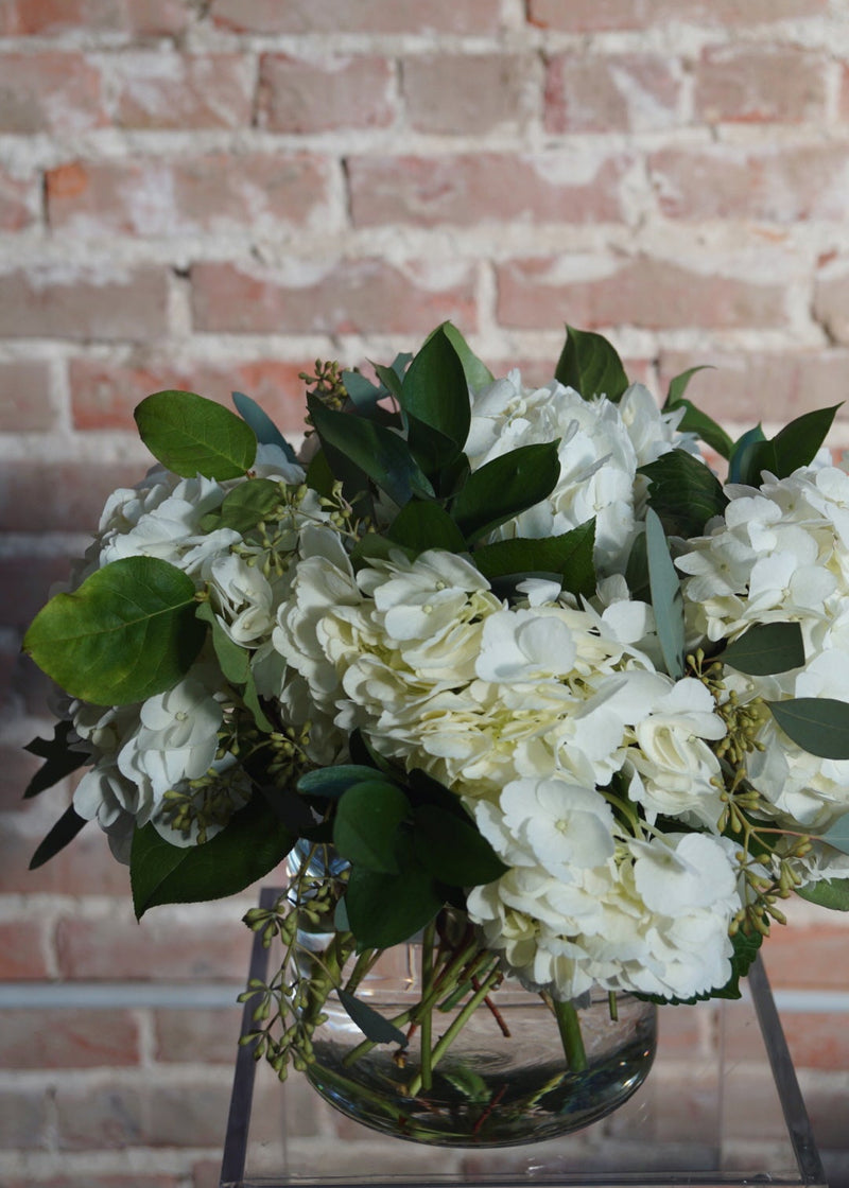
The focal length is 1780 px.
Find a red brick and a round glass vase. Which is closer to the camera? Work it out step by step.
Red brick: pixel (633, 297), depth ≈ 129.7 cm
Round glass vase: pixel (480, 1062), depth ≈ 86.9 cm
Depths: 86.9 < 129.7
Answer: round glass vase
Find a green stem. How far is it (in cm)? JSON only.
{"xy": [570, 1036], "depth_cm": 87.2}
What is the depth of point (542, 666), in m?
0.735
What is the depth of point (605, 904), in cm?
75.4
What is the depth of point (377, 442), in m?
0.819
